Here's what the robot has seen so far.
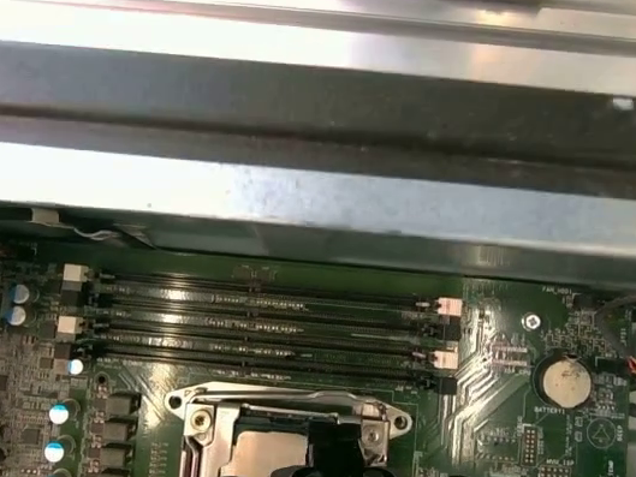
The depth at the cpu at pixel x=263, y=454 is 0.185 m.
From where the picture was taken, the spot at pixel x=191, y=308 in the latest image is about 0.197 m away.
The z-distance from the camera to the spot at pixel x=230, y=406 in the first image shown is 0.188 m.
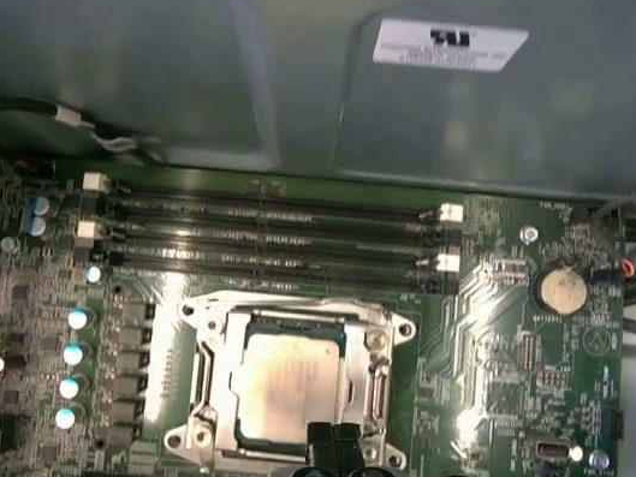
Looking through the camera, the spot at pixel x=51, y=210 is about 0.202 m away.
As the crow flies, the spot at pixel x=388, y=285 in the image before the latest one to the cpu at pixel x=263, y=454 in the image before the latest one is 0.085 m.
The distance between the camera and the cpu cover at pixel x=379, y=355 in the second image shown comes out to 0.199 m.
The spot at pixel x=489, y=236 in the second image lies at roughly 0.213 m from the camera.
